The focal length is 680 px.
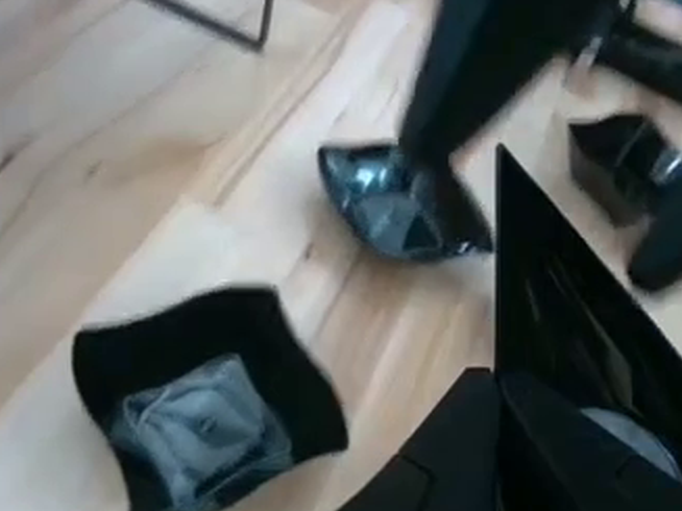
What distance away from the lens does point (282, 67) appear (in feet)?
1.521

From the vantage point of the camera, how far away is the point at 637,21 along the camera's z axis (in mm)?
589

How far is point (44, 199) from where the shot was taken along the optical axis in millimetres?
356

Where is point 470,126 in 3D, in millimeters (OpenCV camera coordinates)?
(23, -23, 117)

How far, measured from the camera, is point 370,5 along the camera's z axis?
0.537 metres

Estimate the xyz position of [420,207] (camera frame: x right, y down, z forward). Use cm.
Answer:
(4.5, -2.6, 37.4)

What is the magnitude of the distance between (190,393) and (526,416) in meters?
0.240

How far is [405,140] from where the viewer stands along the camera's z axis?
0.113m

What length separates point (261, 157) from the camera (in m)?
0.408

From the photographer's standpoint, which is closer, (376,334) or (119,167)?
(376,334)

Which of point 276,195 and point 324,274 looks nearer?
point 324,274

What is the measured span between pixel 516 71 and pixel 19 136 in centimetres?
32.4

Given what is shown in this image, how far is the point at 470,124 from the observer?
0.117 meters

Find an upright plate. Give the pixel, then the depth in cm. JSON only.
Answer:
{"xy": [599, 353], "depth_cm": 11.2}

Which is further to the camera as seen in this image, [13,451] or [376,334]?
[376,334]

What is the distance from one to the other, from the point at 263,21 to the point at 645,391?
0.395 meters

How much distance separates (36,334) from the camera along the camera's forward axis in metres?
0.309

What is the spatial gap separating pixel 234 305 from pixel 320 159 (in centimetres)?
11.6
